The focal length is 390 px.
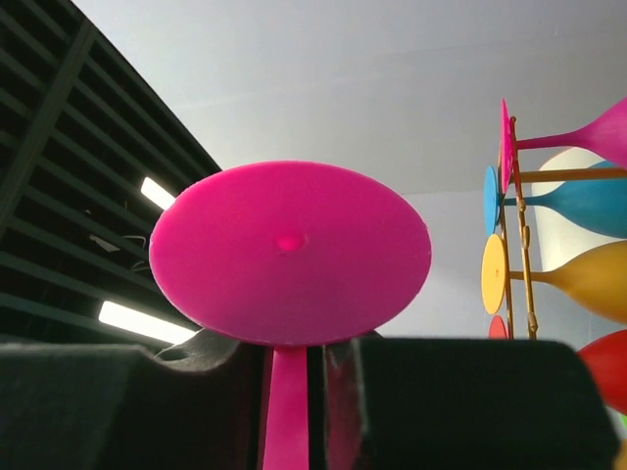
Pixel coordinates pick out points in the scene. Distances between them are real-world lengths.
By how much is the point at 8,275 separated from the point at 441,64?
80.05 inches

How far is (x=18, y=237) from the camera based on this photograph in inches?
69.79

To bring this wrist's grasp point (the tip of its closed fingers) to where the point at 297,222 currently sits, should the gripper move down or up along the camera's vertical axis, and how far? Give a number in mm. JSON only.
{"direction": "up", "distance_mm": 21}

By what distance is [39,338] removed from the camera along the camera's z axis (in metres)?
1.90

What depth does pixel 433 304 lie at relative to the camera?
87.5cm

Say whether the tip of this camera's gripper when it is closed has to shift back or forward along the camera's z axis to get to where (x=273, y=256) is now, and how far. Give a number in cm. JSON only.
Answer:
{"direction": "back", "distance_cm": 5.2}

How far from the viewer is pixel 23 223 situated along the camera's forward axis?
1766 millimetres

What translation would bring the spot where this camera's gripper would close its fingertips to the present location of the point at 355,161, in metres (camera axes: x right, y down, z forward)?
(0.105, -0.201, 0.768)

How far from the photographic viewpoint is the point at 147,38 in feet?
2.24

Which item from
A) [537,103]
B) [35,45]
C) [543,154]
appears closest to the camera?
[537,103]

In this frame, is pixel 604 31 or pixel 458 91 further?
pixel 458 91

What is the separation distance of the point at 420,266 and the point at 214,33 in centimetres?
69.0

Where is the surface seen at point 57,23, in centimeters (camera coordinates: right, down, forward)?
(-138.7, -116.5, 205.8)

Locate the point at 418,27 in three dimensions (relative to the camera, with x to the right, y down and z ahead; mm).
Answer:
(161, -325, 590)

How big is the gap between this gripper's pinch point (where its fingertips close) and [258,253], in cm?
5.3

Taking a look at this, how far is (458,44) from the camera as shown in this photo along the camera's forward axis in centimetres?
60.6

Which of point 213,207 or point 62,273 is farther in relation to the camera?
point 62,273

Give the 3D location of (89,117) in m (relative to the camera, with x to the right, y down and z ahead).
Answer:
(-1.225, -0.664, 2.080)

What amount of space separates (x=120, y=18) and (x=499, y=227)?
91.5cm

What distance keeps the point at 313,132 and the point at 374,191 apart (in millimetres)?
760

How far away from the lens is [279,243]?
102mm

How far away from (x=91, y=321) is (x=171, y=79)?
1693 mm

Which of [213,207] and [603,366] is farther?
[603,366]

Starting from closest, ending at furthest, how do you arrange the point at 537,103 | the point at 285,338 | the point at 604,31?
the point at 285,338
the point at 604,31
the point at 537,103

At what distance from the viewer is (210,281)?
0.09 meters

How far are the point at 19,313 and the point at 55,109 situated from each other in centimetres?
102.1

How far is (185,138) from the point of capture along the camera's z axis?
101.90 inches
